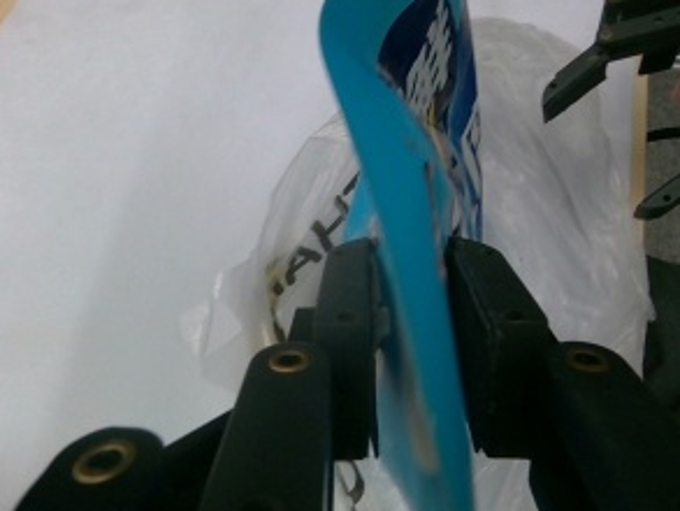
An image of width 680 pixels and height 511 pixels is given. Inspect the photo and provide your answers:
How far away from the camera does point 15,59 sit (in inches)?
15.84

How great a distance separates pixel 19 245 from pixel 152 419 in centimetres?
15.3

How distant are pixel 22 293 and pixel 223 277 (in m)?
0.131

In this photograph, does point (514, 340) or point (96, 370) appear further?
point (96, 370)

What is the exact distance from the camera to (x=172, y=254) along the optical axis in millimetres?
334

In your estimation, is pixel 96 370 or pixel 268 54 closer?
pixel 96 370

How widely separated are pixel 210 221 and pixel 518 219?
0.206 m

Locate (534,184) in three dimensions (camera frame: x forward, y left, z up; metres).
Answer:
(0.335, -0.133, 0.048)

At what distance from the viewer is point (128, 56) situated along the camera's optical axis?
39.7 cm

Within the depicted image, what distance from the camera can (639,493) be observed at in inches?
1.86

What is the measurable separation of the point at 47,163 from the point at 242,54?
0.164 m

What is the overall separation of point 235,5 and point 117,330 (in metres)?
0.275

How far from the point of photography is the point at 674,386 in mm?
350

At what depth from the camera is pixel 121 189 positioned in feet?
1.160

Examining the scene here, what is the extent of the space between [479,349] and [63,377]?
0.994 feet

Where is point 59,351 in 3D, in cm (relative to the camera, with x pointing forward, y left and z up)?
(31.4, 17.2, -5.9)

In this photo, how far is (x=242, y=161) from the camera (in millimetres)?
357

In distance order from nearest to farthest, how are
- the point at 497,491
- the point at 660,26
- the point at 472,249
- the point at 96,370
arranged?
the point at 472,249
the point at 660,26
the point at 497,491
the point at 96,370

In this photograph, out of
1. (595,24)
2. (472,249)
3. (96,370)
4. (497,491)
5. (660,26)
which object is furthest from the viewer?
(595,24)

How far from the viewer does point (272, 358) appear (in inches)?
2.82

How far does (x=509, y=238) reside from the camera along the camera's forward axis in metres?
0.325

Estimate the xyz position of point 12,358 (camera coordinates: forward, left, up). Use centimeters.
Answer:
(31.4, 19.9, -6.3)

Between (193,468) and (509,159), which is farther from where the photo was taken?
(509,159)
